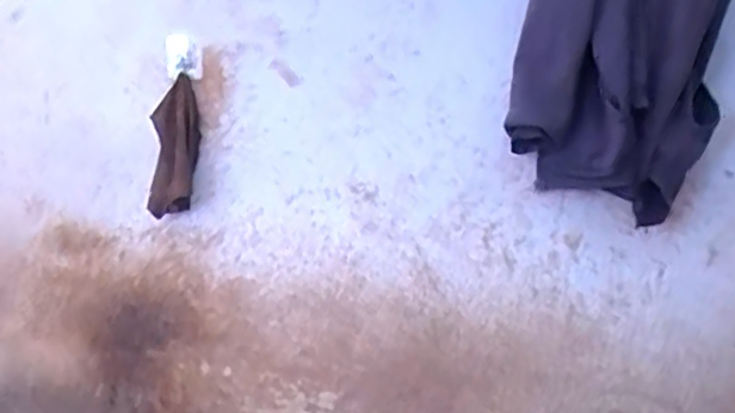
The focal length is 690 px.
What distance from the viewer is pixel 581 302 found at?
1.412 meters

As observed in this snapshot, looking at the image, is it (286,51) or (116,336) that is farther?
(116,336)

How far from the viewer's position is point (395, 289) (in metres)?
1.463

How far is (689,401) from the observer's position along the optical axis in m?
1.391

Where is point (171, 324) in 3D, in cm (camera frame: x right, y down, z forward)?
(-45.0, 27.0, 159.0)

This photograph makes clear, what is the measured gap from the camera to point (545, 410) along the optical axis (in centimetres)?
146.5

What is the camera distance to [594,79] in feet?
3.714

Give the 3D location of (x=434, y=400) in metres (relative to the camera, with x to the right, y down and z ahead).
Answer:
(0.144, 0.415, 1.484)

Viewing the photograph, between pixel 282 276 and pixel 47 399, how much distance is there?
663 millimetres

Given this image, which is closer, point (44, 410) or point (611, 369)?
point (611, 369)

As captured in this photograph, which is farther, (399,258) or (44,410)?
(44,410)

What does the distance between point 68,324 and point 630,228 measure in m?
1.277

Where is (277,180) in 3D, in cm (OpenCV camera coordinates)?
(-19.5, -5.6, 150.0)

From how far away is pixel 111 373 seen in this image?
1.610m

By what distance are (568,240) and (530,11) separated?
18.34 inches

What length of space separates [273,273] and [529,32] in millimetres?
737

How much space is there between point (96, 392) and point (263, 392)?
15.87 inches

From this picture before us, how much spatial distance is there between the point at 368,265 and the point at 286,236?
19.3 cm

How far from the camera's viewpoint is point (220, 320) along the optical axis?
1.560 meters

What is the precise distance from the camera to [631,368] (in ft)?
4.621

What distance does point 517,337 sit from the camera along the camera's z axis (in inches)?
57.36
